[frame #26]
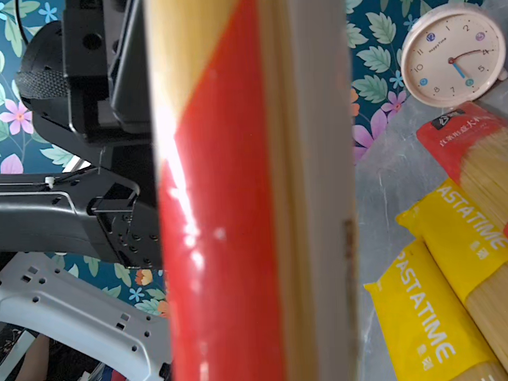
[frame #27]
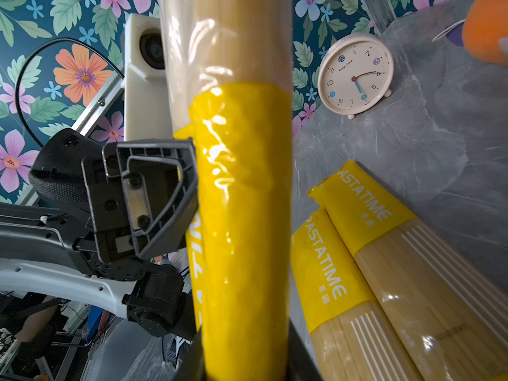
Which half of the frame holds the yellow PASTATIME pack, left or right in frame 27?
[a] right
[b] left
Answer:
[a] right
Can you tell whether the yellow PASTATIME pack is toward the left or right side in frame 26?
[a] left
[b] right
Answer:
[b] right
